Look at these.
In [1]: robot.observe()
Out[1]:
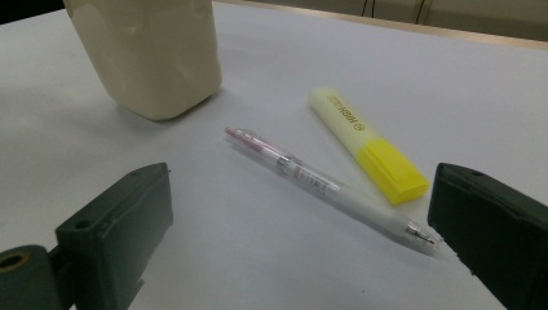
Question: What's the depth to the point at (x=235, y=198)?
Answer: Somewhere near 16.7 cm.

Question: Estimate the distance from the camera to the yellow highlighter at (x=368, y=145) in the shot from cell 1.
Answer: Close to 17.8 cm.

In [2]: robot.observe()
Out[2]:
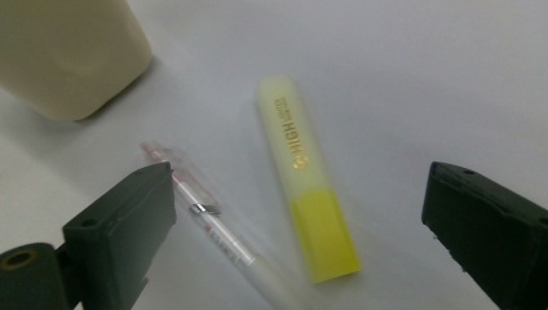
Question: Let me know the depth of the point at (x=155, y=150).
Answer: Approximately 16.3 cm.

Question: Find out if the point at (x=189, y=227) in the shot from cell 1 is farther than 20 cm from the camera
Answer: no

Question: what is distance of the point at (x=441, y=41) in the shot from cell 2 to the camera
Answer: 19.4 cm or so.

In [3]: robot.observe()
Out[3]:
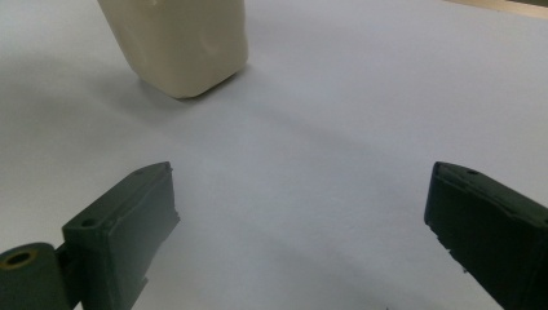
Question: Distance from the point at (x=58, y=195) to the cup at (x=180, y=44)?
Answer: roughly 11.6 cm

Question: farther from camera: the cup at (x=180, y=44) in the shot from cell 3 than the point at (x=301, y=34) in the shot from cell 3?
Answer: no

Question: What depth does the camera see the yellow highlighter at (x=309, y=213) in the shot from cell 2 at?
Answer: Roughly 13.4 cm from the viewpoint.

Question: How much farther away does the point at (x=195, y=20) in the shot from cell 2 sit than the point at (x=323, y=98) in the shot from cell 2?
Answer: 4.1 cm.

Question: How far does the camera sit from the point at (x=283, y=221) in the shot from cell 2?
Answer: Roughly 14.8 cm from the viewpoint.

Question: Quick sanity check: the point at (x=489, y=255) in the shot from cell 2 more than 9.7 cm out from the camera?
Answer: no

